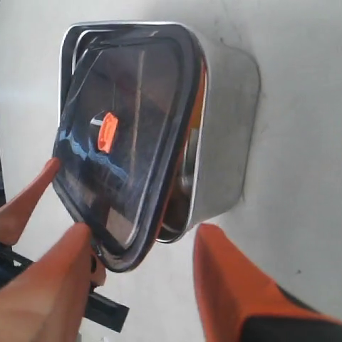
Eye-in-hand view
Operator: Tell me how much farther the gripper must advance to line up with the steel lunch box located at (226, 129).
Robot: The steel lunch box located at (226, 129) is 12.4 centimeters ahead.
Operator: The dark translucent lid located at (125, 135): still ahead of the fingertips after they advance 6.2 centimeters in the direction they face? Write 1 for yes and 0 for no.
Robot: 1
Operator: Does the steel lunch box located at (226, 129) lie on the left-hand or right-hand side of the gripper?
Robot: Right, as far as I can tell.
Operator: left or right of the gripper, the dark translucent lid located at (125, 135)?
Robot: Should be left.
